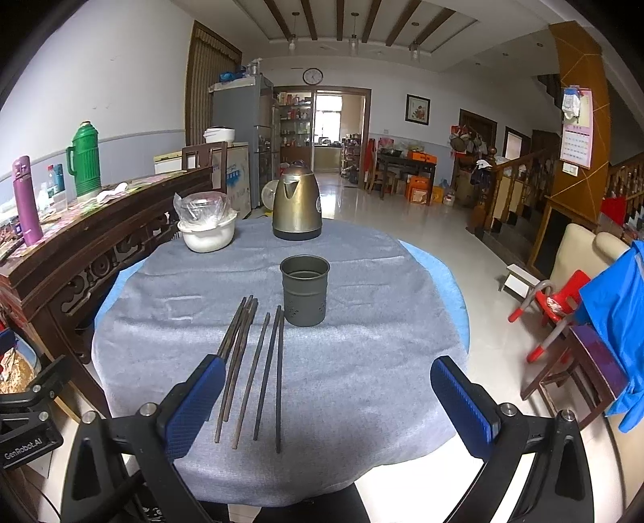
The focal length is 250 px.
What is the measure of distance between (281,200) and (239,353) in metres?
0.48

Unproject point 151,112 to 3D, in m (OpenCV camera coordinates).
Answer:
(-1.520, -1.495, 1.343)

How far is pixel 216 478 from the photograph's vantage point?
19.5 cm

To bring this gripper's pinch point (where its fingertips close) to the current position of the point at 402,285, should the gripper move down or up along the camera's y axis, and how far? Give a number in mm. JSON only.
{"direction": "up", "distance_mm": 33}

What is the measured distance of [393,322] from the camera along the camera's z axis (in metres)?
0.44

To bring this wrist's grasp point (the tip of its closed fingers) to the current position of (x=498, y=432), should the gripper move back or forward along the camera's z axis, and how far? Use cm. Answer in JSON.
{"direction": "back", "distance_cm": 7.5}

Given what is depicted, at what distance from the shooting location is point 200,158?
4.839ft

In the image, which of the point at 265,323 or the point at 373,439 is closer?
the point at 373,439

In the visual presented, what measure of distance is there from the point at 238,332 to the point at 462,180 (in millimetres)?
5091

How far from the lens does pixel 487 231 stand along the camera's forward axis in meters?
2.62

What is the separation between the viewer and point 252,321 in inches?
16.67

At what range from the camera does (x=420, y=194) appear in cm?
385.0

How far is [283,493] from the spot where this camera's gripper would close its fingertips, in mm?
210

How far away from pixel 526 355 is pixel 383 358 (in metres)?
1.39

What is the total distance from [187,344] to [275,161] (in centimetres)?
386.8

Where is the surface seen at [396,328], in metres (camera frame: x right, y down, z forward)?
(0.126, 0.079, 0.425)

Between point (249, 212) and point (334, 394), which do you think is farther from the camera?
point (249, 212)

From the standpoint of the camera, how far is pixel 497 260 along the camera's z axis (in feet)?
7.21

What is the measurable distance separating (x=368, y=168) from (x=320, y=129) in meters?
1.29

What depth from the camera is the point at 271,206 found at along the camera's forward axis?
269.1 centimetres

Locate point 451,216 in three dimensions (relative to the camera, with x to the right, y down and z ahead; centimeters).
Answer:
(197.9, -106.8, 345.7)

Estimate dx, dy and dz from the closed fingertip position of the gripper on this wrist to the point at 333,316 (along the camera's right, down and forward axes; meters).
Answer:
(0.012, 0.023, 0.321)

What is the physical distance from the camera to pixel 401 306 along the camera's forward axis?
1.581ft

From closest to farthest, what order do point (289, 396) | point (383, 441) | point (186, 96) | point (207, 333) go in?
point (383, 441)
point (289, 396)
point (207, 333)
point (186, 96)

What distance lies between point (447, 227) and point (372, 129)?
8.028ft

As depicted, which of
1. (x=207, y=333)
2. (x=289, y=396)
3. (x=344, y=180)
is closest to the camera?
(x=289, y=396)

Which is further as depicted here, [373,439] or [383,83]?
[383,83]
